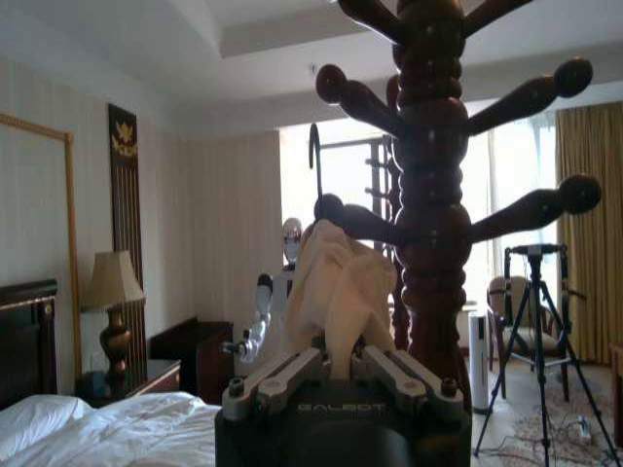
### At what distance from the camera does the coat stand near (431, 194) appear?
36.9 cm

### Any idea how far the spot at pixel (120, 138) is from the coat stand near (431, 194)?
312.7 cm

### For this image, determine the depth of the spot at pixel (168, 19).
218.6 cm

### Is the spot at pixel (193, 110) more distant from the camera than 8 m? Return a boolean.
false

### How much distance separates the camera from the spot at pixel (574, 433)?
253.0 cm

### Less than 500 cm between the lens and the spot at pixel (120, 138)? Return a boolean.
true

